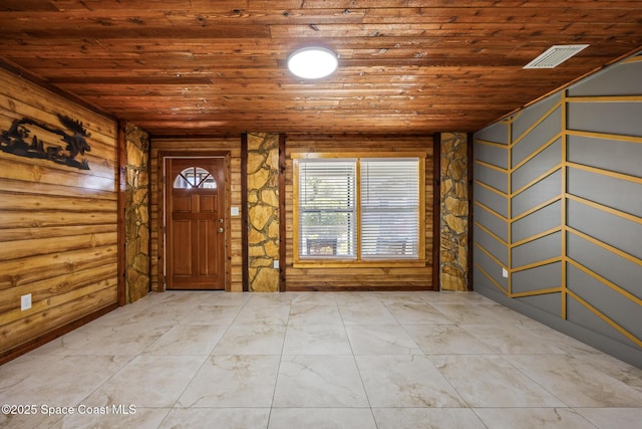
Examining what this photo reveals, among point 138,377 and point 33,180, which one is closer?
point 138,377

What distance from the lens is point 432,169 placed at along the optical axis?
4.49 m

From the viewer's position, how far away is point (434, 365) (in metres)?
2.23

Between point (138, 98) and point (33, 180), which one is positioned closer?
point (33, 180)

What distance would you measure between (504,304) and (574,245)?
137cm

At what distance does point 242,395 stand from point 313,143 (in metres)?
3.54

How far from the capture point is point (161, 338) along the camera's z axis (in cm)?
274

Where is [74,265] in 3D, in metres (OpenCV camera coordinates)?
(-2.68, 0.56, 2.98)

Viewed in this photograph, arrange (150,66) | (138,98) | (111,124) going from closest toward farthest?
(150,66), (138,98), (111,124)

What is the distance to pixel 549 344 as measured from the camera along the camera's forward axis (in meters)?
2.58

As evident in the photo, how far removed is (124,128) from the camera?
148 inches

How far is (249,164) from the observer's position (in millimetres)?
4430

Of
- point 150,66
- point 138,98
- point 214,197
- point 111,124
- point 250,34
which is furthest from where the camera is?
point 214,197

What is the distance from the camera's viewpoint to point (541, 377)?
2.06 meters

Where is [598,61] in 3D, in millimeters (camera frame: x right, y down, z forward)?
(2345, -1289, 2309)

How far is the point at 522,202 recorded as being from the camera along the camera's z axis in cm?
337

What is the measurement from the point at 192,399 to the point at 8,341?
1.87 metres

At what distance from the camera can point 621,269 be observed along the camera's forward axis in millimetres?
2285

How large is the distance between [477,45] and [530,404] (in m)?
2.56

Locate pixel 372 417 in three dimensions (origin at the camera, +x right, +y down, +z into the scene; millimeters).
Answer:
(314, 1230, 1657)

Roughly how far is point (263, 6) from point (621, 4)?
7.31ft

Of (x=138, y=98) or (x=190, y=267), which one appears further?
(x=190, y=267)

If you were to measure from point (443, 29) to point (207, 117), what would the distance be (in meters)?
2.94
